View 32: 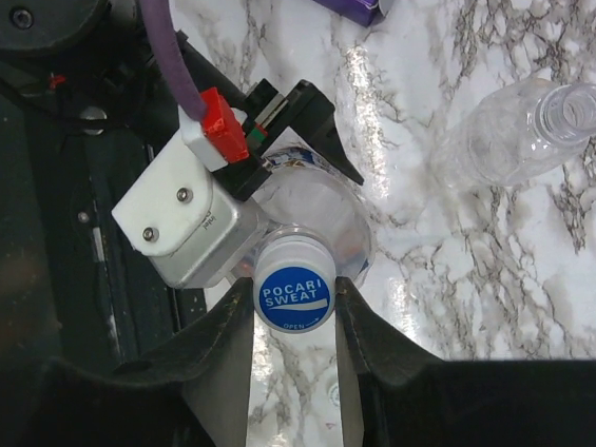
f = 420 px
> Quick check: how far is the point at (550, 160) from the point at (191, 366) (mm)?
Around 250 millimetres.
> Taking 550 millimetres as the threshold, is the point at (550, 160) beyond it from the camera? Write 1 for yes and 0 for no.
0
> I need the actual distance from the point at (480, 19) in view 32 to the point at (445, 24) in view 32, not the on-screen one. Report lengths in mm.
Roughly 35 millimetres.
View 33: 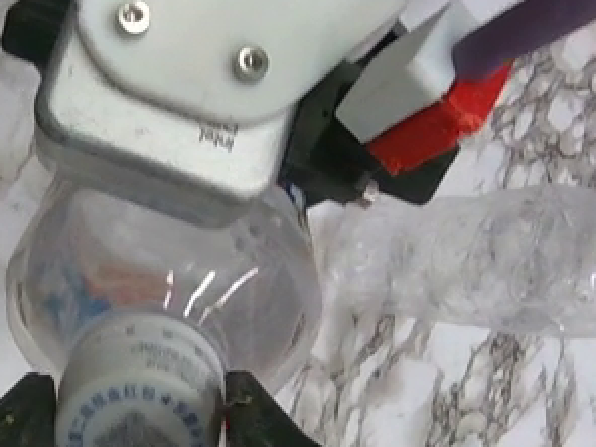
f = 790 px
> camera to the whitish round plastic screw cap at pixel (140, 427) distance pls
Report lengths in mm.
The depth is 136 millimetres.
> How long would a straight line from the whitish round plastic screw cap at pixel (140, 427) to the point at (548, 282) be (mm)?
I'd say 222 millimetres.
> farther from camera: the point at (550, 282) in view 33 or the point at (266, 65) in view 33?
That's the point at (550, 282) in view 33.
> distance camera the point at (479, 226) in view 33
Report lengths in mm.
353 millimetres, roughly.
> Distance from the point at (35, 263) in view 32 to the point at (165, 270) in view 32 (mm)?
Estimated: 372 millimetres.
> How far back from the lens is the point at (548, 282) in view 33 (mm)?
Estimated at 320 millimetres.
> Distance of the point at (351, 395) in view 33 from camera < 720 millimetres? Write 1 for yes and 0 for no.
1
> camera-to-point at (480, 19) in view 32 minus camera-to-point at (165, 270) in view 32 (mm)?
Approximately 248 millimetres.
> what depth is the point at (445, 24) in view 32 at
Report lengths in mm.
About 406 millimetres from the camera.
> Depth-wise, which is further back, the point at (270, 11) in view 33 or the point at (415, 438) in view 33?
Probably the point at (415, 438) in view 33.
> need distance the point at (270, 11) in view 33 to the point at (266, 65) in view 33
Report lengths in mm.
Approximately 10 millimetres.
